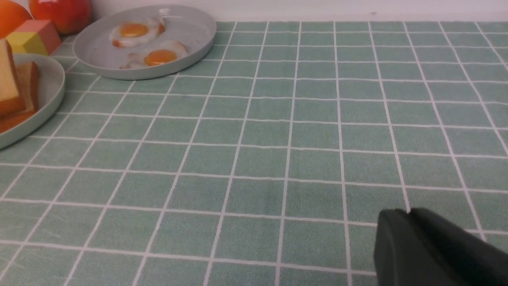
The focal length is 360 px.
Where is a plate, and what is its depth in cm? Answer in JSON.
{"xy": [191, 25], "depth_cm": 52.8}
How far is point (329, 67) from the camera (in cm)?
44.6
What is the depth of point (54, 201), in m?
0.306
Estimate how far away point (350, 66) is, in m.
0.447
